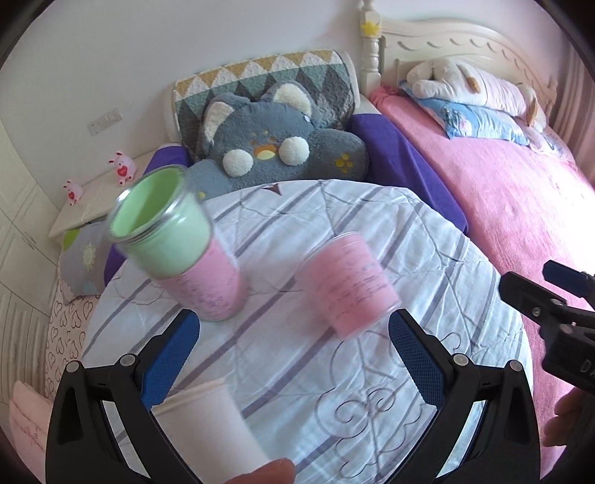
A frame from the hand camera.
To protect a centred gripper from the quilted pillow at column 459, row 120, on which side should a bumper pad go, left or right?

Right.

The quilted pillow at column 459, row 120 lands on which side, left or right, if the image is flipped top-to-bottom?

Right.

